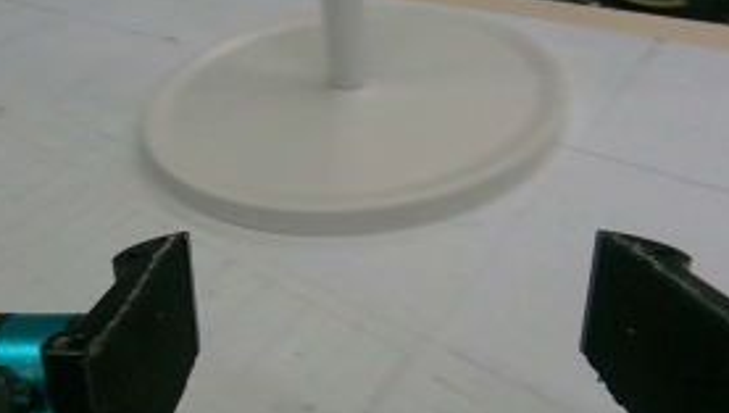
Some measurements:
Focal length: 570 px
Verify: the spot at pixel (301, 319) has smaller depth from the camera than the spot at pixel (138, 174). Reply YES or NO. YES
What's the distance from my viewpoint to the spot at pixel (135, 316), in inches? 3.0 inches
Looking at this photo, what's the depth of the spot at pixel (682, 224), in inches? 8.4 inches
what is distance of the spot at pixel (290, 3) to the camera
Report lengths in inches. 16.8 inches
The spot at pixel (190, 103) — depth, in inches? 11.3 inches
